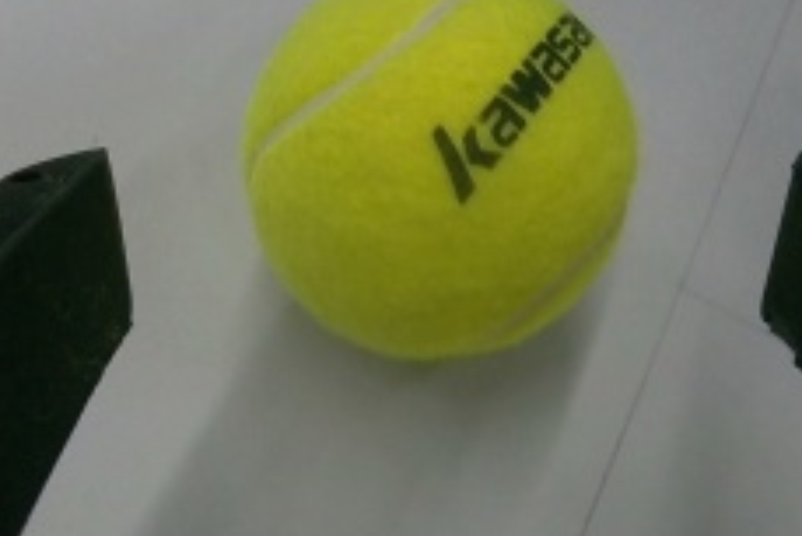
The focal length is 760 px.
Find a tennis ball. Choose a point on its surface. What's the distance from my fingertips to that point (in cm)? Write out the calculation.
Where the fingertips would meet: at (432, 223), depth ≈ 10.8 cm
Tennis ball: at (443, 127), depth ≈ 9.9 cm
Forward = object depth - fingertip depth = 9.9 - 10.8 = -0.9 cm
Right of the fingertips ≈ 0.1 cm
Down from the fingertips ≈ -1.2 cm
Distance = sqrt(forward^2 + right^2 + down^2) = sqrt((-0.9)^2 + 0.1^2 + (-1.2)^2) = 1.5 cm
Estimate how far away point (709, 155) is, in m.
0.186
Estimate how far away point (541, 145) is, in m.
0.102
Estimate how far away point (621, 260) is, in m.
0.167
